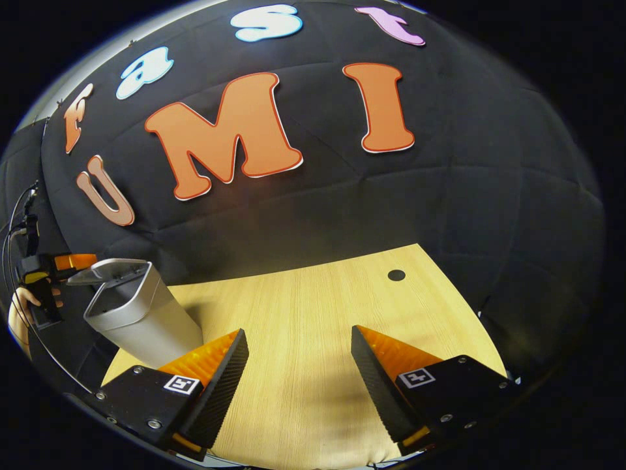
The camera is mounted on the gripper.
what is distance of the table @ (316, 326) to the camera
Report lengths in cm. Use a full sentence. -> From the viewpoint of this photo, the table @ (316, 326) is 47.6 centimeters away.
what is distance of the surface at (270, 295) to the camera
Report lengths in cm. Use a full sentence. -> The range from the camera to the surface at (270, 295) is 61.0 centimeters.
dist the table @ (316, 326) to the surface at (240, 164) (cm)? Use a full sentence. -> The distance of the table @ (316, 326) from the surface at (240, 164) is about 49.3 centimeters.
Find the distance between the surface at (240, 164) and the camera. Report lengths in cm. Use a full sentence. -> The camera sees the surface at (240, 164) at a depth of 46.5 centimeters.
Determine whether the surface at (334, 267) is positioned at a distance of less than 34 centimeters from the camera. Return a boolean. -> False
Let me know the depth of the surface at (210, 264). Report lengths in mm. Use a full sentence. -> The surface at (210, 264) has a depth from the camera of 652 millimeters.
